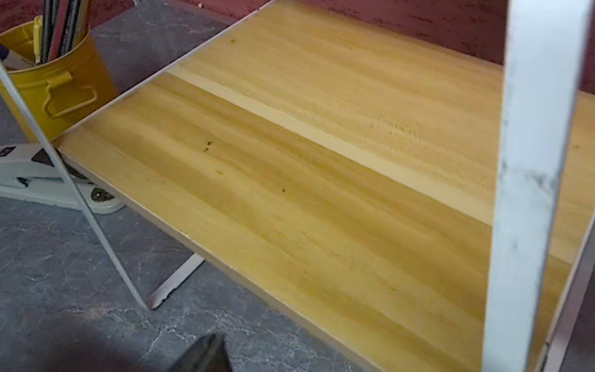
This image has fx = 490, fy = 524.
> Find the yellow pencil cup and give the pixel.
x=60, y=88
